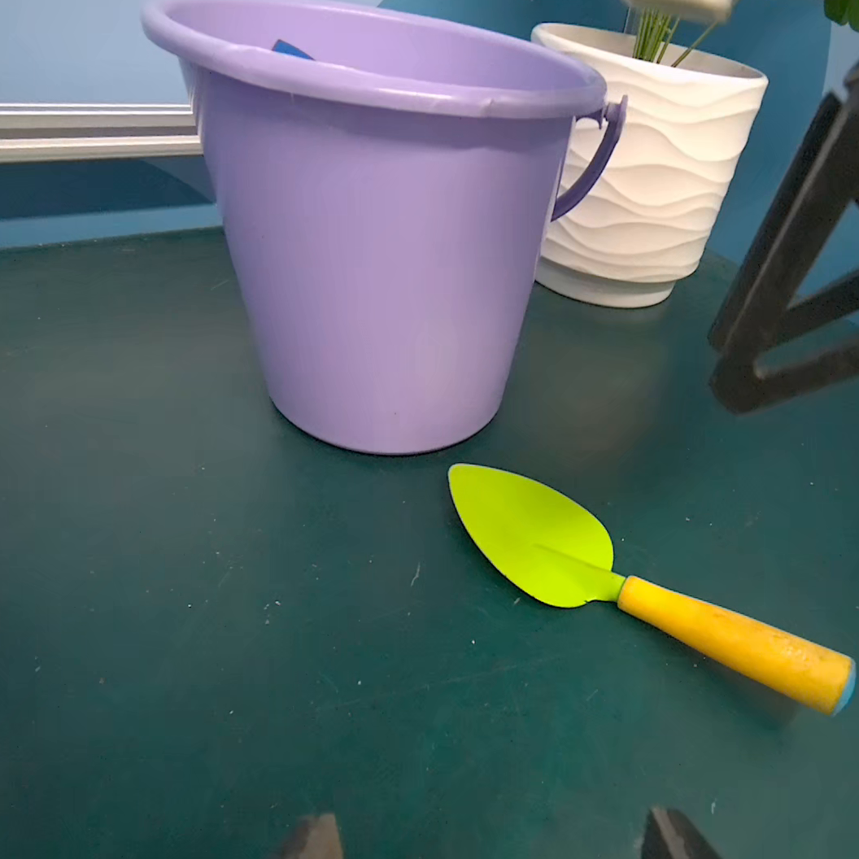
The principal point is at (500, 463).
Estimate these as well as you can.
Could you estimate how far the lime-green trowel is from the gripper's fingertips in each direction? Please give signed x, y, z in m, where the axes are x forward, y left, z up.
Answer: (0.181, -0.022, 0.033)
